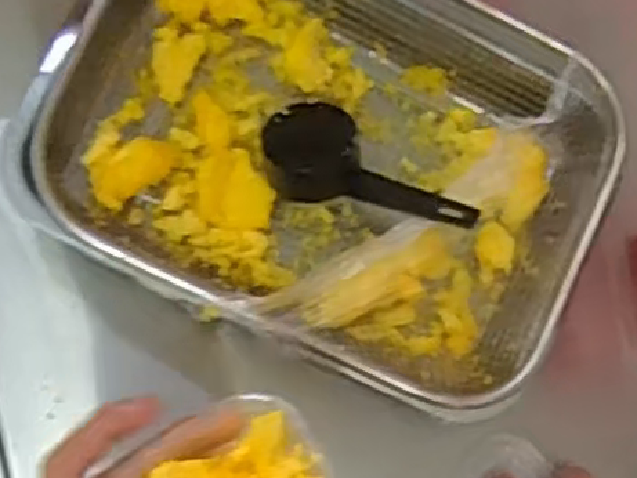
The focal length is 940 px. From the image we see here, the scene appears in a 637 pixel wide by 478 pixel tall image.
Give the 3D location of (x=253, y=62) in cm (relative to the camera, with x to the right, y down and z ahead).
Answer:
(-3.8, -10.1, 56.5)

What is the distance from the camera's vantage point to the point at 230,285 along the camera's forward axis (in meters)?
0.525

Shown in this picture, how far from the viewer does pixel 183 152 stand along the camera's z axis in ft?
1.768

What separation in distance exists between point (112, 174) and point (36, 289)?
276 mm

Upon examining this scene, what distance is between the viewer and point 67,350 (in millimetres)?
766

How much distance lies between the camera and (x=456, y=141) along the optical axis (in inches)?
22.53

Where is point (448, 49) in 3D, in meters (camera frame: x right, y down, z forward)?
(0.075, -0.108, 0.560)

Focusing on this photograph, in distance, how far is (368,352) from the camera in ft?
1.735

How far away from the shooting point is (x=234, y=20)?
0.563 metres

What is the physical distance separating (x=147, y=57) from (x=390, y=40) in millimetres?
143

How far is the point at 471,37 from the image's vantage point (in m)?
0.547

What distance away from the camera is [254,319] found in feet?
1.580

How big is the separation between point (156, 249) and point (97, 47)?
116 millimetres

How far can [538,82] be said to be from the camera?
21.39 inches

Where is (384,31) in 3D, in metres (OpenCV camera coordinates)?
(0.039, -0.121, 0.572)
